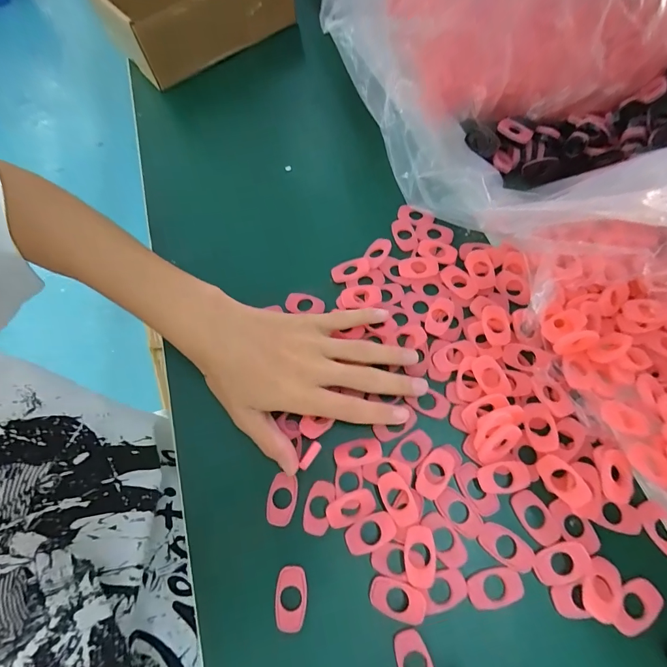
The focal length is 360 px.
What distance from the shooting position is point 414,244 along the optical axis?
0.326 metres

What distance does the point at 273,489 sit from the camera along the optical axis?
0.810ft

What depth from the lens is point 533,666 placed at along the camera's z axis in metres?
0.222

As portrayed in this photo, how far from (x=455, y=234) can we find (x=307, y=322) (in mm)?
164

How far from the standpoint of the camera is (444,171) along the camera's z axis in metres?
0.312

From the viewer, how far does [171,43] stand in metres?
0.464

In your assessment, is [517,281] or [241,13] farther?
[241,13]

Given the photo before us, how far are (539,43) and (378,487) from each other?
41.2 centimetres

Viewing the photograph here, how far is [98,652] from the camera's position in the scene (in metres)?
0.247

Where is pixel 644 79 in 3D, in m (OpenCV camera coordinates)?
(0.288, -0.235, 0.338)

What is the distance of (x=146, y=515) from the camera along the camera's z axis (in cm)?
32.7

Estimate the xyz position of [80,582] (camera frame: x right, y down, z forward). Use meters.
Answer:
(-0.189, 0.186, 0.272)

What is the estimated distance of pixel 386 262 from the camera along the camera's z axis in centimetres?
31.2

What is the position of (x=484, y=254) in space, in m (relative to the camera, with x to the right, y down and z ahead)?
(0.125, -0.066, 0.301)

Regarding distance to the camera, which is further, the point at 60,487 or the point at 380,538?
the point at 60,487

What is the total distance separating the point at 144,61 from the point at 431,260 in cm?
40.7

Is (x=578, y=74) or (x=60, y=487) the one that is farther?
(x=578, y=74)

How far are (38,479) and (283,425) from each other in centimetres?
19.3

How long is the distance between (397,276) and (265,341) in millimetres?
128

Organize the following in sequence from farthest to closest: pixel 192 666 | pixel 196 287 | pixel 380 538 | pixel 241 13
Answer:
pixel 241 13 > pixel 192 666 > pixel 196 287 > pixel 380 538

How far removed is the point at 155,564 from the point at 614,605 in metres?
0.360

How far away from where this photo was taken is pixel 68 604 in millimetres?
259

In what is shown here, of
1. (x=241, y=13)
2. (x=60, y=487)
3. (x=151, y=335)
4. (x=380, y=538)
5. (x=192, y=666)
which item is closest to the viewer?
(x=380, y=538)
